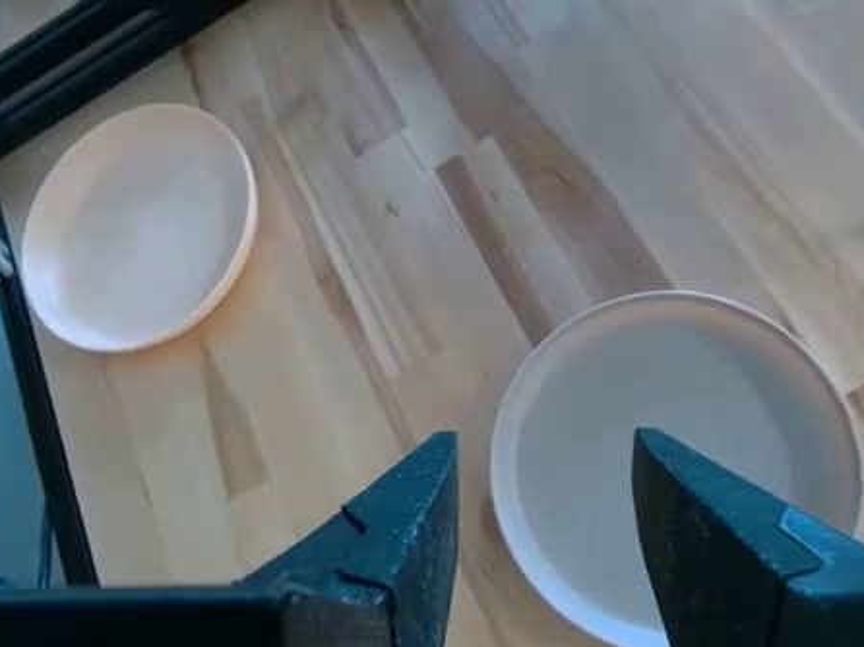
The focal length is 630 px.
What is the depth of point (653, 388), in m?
0.352
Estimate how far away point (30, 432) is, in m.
0.436
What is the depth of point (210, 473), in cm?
40.0
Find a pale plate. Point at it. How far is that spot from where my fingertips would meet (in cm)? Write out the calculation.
Where the fingertips would meet: at (550, 457), depth: about 10.9 cm
Pale plate: at (144, 210), depth: about 46.4 cm
Ahead = object depth - fingertip depth = 46.4 - 10.9 = 35.5 cm
Right of the fingertips: about -26.8 cm
Down from the fingertips: about -12.3 cm
Straight-line distance = sqrt(ahead^2 + right^2 + down^2) = sqrt(35.5^2 + (-26.8)^2 + (-12.3)^2) = 46.1 cm
